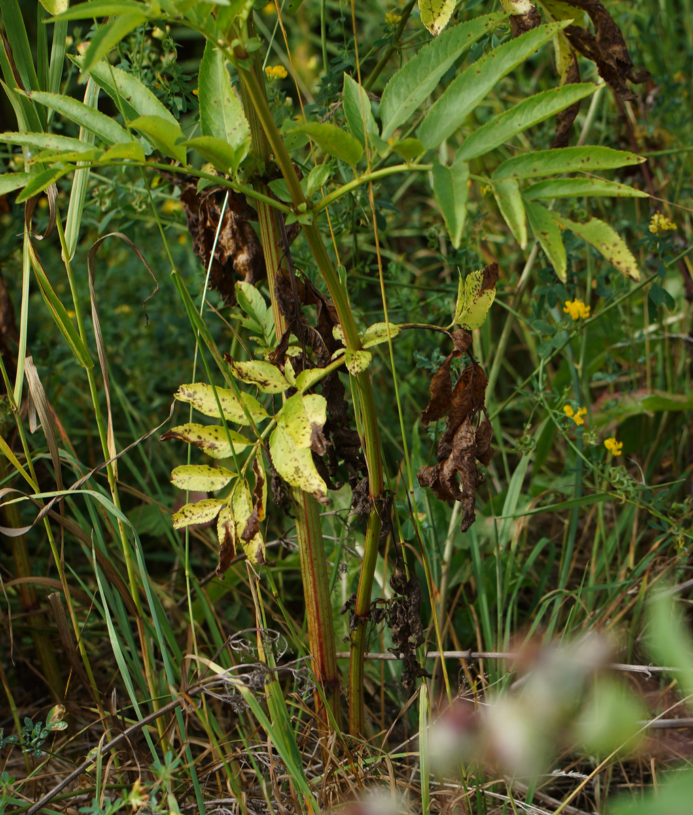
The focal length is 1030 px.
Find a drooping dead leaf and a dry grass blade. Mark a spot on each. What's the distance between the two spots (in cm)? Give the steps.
Drooping dead leaf: at (459, 436), depth ≈ 70.9 cm
Dry grass blade: at (98, 327), depth ≈ 80.7 cm
Offset in the image plane ≈ 28.5 cm
Depth offset = 80.7 - 70.9 = 9.8 cm
Distance = √(offset in the image plane² + depth offset²) = √(28.5² + 9.8²) = 30.1 cm
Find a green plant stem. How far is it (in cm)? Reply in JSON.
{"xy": [361, 383], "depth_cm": 69.1}
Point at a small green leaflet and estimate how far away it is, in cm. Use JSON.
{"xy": [475, 297], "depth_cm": 70.7}
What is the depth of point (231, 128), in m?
0.639
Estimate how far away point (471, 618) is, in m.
1.014
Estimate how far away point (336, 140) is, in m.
0.599
